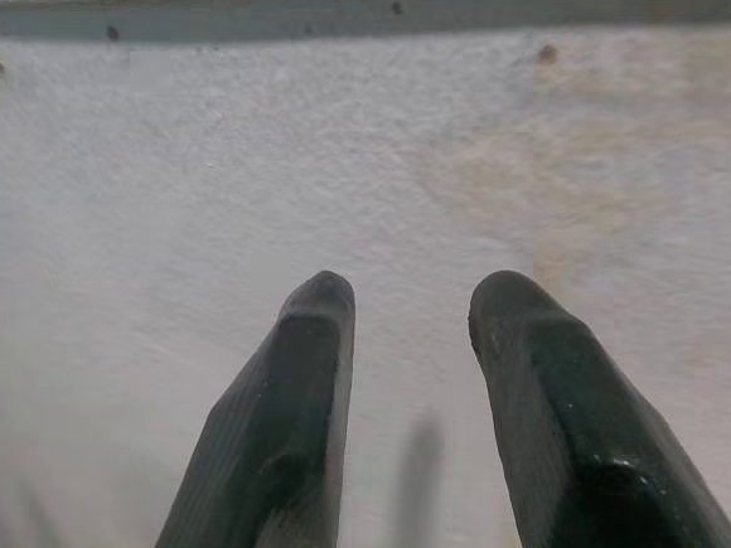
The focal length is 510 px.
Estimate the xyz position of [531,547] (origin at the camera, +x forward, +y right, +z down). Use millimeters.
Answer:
(67, 22, 36)

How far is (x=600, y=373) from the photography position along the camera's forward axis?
0.221 feet

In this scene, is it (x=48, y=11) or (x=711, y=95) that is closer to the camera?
(x=711, y=95)

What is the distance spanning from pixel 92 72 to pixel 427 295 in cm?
11.7

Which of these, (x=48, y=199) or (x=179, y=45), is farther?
(x=48, y=199)

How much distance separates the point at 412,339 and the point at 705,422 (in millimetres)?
79

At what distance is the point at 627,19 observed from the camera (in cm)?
8.9

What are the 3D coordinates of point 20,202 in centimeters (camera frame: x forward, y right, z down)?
(19.3, -13.0, -2.7)

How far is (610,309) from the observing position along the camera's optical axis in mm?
121

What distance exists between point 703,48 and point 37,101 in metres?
0.182

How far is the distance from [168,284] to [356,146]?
0.099m

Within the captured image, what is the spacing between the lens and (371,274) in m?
0.145

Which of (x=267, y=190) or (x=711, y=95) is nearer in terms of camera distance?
(x=711, y=95)

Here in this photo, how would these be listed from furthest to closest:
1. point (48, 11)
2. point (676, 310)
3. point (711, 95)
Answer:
point (48, 11), point (676, 310), point (711, 95)

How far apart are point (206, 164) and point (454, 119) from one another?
2.96 inches

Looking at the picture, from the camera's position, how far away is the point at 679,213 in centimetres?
10.3

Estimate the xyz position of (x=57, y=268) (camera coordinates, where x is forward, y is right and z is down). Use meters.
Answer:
(0.206, -0.124, -0.002)

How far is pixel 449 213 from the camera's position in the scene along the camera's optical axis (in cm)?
12.4

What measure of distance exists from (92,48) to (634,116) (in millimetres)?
141

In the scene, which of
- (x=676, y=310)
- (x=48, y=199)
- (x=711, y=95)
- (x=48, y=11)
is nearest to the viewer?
(x=711, y=95)

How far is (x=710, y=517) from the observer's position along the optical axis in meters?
0.057

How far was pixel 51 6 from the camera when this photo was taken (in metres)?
0.139

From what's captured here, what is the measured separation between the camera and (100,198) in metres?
0.174
